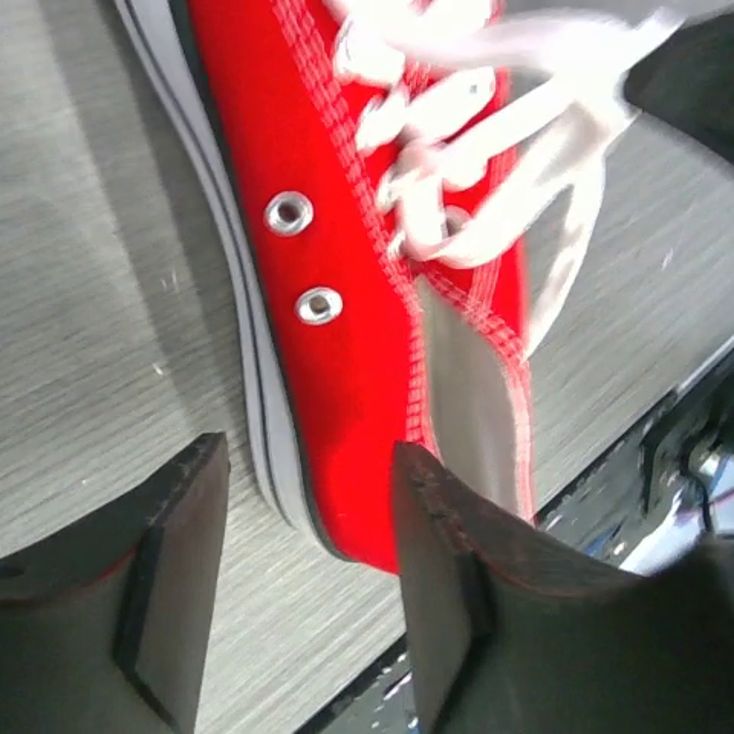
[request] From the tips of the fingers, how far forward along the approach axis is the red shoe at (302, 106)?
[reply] 35 mm
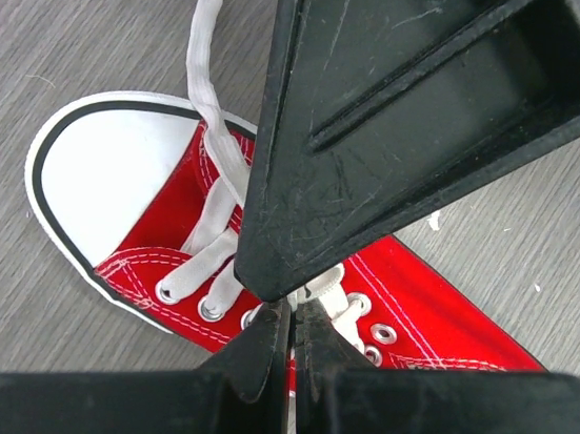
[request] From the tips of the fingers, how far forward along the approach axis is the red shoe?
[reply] 37 mm
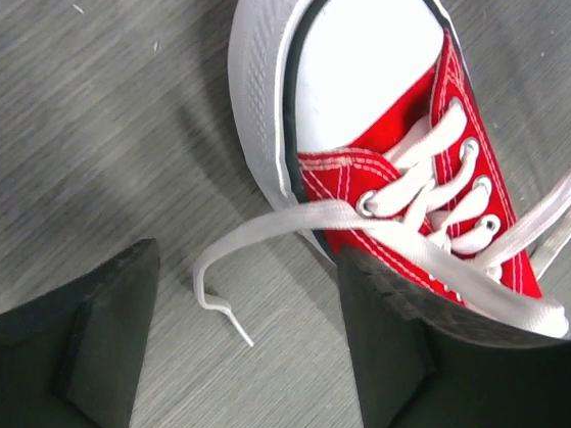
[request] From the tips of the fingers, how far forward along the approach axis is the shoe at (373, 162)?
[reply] 15 mm
